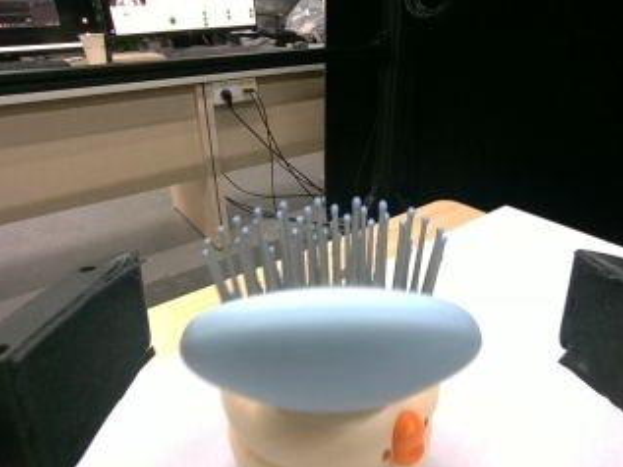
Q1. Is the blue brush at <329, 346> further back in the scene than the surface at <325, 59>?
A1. no

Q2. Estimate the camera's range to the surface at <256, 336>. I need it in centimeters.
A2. 8 centimeters

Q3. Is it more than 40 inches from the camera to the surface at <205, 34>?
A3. yes

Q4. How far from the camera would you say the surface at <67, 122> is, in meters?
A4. 1.34 meters

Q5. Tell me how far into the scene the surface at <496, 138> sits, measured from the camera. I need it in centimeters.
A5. 114 centimeters

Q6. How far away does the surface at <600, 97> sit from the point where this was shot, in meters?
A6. 0.91 meters

